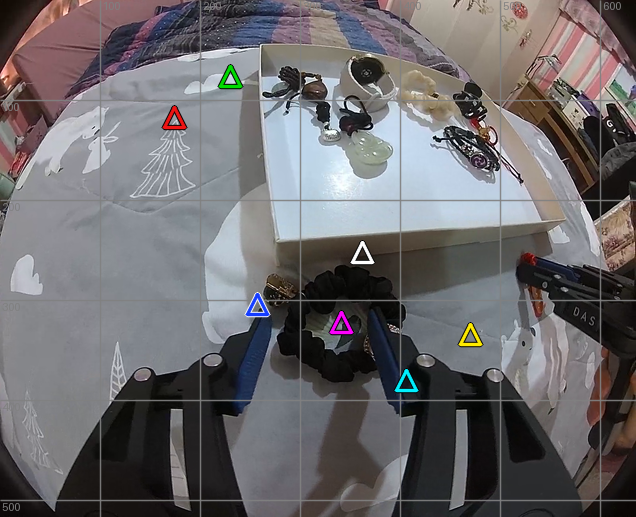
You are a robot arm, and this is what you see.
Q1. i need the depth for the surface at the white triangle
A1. 0.137 metres

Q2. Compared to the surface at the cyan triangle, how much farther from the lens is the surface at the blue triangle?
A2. 0.058 metres

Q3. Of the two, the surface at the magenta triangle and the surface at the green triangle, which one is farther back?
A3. The surface at the green triangle

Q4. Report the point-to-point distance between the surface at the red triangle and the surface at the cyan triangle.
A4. 0.250 metres

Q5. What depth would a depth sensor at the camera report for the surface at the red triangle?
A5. 0.169 metres

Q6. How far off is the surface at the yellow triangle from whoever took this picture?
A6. 0.140 metres

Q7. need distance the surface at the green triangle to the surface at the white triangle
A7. 0.232 metres

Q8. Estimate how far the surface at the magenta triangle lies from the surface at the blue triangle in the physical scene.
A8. 0.047 metres

